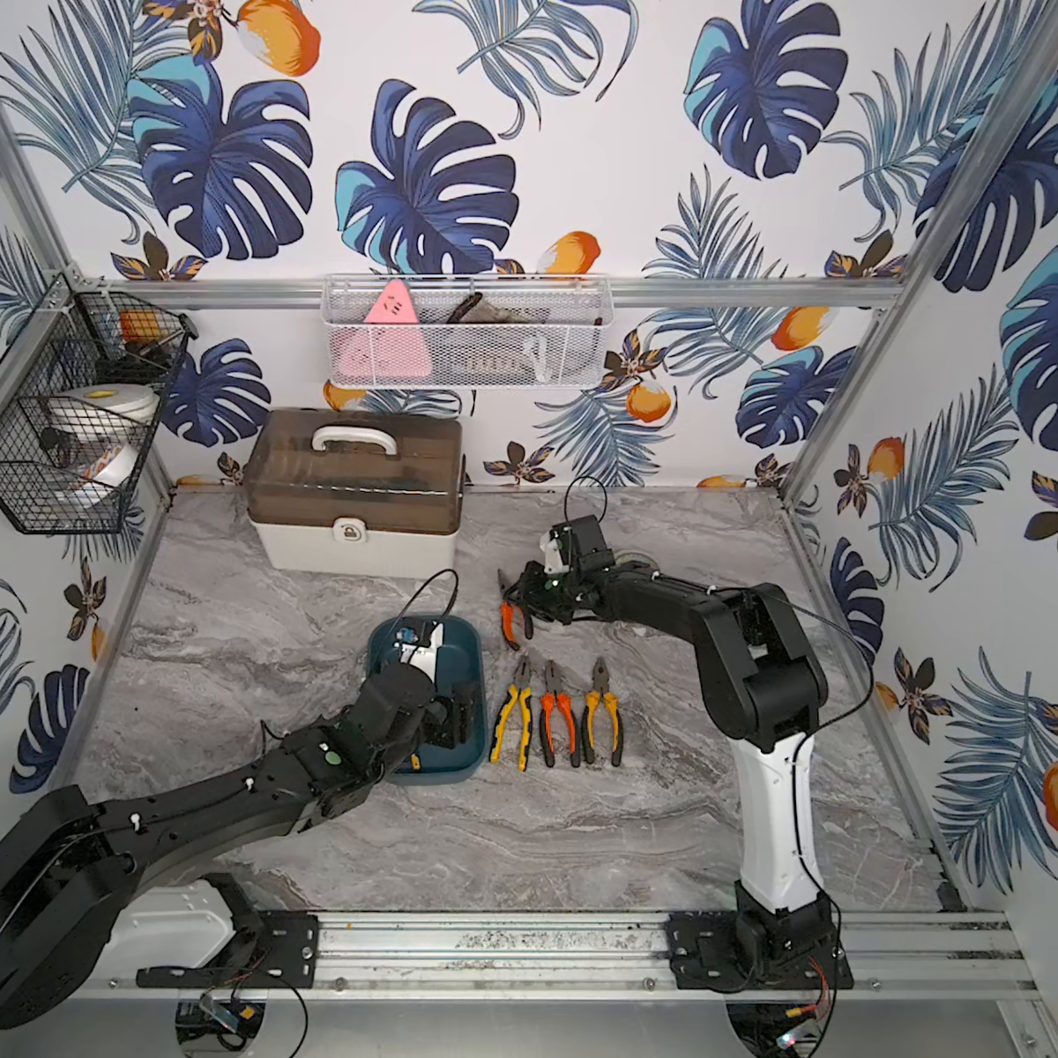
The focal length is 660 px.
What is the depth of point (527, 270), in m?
0.94
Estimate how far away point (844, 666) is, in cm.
102.8
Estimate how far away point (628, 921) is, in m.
0.79
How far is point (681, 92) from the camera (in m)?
0.78
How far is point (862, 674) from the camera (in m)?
1.05
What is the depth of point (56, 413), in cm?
80.8
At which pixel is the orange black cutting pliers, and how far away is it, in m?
(601, 691), 0.962 m
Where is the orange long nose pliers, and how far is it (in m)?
(549, 700), 0.959 m
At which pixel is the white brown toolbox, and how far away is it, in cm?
(332, 492), 95.2 cm
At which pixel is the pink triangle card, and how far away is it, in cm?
(386, 346), 88.5 cm
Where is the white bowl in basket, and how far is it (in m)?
(86, 427), 0.818 m
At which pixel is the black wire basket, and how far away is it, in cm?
(64, 431), 82.4 cm
